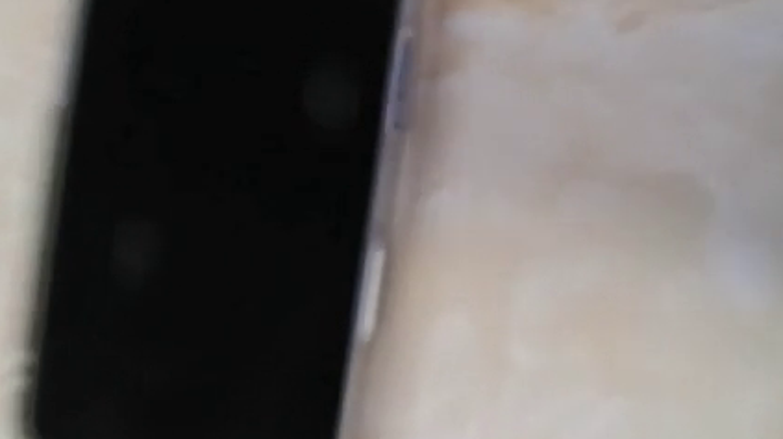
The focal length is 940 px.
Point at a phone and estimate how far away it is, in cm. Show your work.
Pixel: (232, 121)
Edge pixels: (63, 128), (393, 178)
Apparent size = √((393 − 63)² + (178 − 128)²) = 334 px
Actual size ≈ 7.2 cm
Distance from the camera = focal length × actual size / apparent size = 940 × 7.2 / 334 = 20.3 cm
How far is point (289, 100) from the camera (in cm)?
18.8
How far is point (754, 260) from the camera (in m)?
0.176
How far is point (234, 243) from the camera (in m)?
0.189
